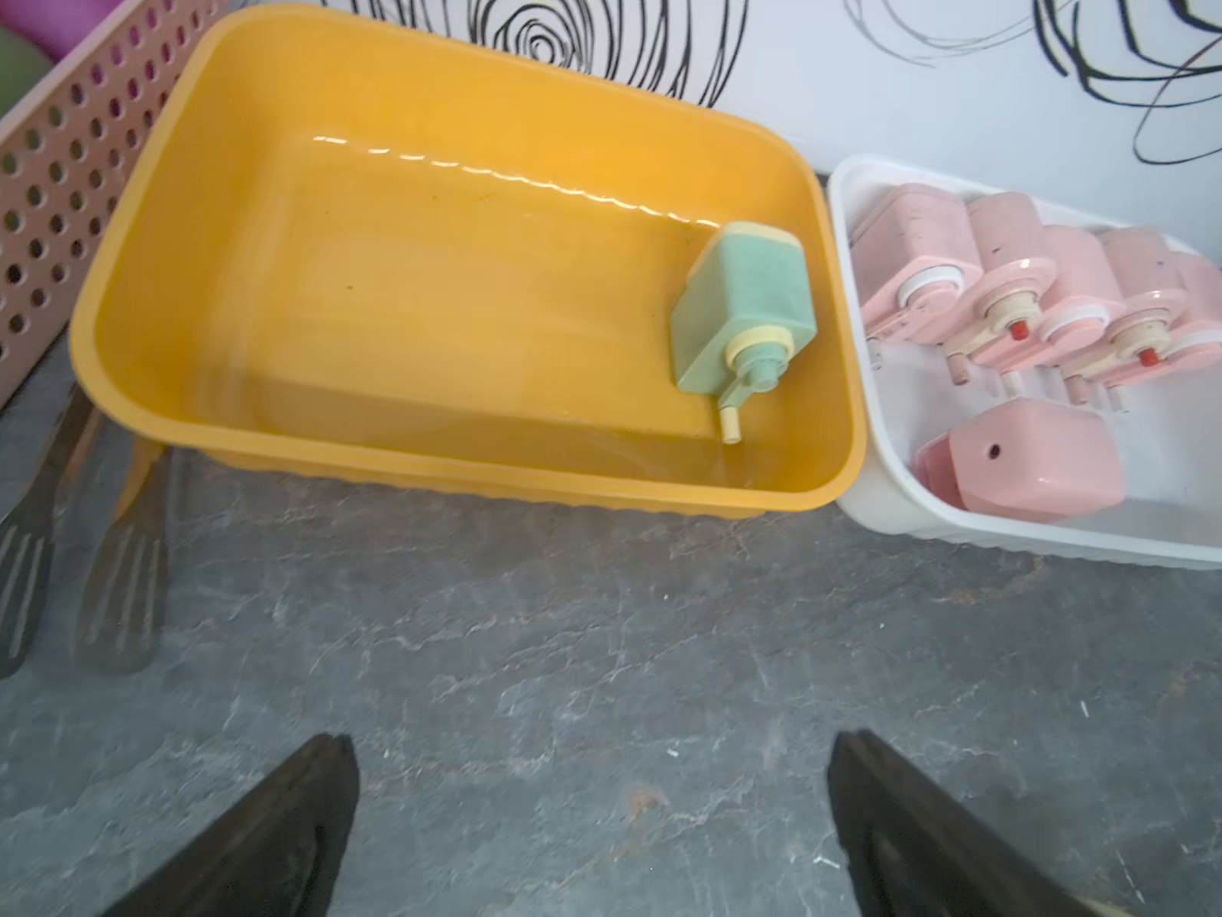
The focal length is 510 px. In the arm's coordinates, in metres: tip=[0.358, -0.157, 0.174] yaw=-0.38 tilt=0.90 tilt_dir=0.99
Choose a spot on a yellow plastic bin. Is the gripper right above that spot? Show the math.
Yellow plastic bin: pixel (413, 224)
Where the gripper would land: (500, 719)
Error right in the image ≈ -0.074 m
Error up in the image ≈ 0.269 m
Image right, in the arm's axes = (cos(yaw), sin(yaw)) = (cos(-0.38), sin(-0.38)) = (0.929, -0.371)
Image up, in the arm's axes = (-sin(yaw), cos(yaw)) = (0.371, 0.929)
Move = error right · image right + error up · image up = -0.074 · (0.929, -0.371) + 0.269 · (0.371, 0.929) = (0.031, 0.277) m
Goal = tip + move = (0.358, -0.157) + (0.031, 0.277) = (0.389, 0.120) m
Distance to move = √(0.031² + 0.277²) = 0.279 m
Lined up (within 0.02 m)? 0.279 ≥ 0.02, so no
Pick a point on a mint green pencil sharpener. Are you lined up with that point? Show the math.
Mint green pencil sharpener: pixel (744, 322)
Where the gripper would land: (500, 719)
Error right in the image ≈ 0.104 m
Error up in the image ≈ 0.175 m
Image right, in the arm's axes = (cos(yaw), sin(yaw)) = (cos(-0.38), sin(-0.38)) = (0.929, -0.371)
Image up, in the arm's axes = (-sin(yaw), cos(yaw)) = (0.371, 0.929)
Move = error right · image right + error up · image up = 0.104 · (0.929, -0.371) + 0.175 · (0.371, 0.929) = (0.162, 0.124) m
Goal = tip + move = (0.358, -0.157) + (0.162, 0.124) = (0.520, -0.033) m
Distance to move = √(0.162² + 0.124²) = 0.204 m
Lined up (within 0.02 m)? 0.204 ≥ 0.02, so no
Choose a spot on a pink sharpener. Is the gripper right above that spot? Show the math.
Pink sharpener: pixel (1029, 463)
Where the gripper would land: (500, 719)
Error right in the image ≈ 0.267 m
Error up in the image ≈ 0.117 m
Image right, in the arm's axes = (cos(yaw), sin(yaw)) = (cos(-0.38), sin(-0.38)) = (0.929, -0.371)
Image up, in the arm's axes = (-sin(yaw), cos(yaw)) = (0.371, 0.929)
Move = error right · image right + error up · image up = 0.267 · (0.929, -0.371) + 0.117 · (0.371, 0.929) = (0.291, 0.010) m
Goal = tip + move = (0.358, -0.157) + (0.291, 0.010) = (0.649, -0.147) m
Distance to move = √(0.291² + 0.010²) = 0.291 m
Lined up (within 0.02 m)? 0.291 ≥ 0.02, so no
